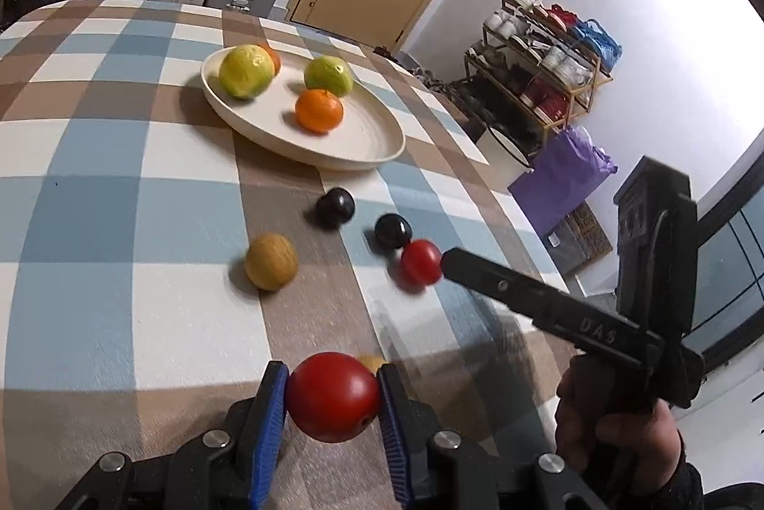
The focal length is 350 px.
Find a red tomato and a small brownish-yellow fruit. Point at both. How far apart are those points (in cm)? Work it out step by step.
Red tomato: at (332, 398), depth ≈ 9.7 cm
Small brownish-yellow fruit: at (272, 261), depth ≈ 16.7 cm
Gap across the image ≈ 5.2 cm
Depth gap = 16.7 - 9.7 = 7.0 cm
Straight-line distance = √(gap across the image² + depth gap²) = √(5.2² + 7.0²) = 8.7 cm
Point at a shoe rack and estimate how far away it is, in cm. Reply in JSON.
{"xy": [541, 68], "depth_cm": 112.6}
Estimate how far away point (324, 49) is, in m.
0.460
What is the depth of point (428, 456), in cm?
7.0
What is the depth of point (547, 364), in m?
0.267
